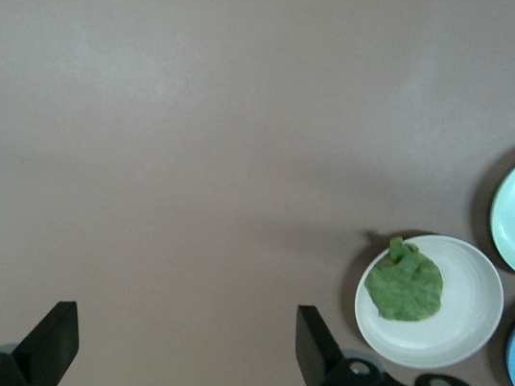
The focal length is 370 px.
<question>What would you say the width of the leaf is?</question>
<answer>11.1 cm</answer>
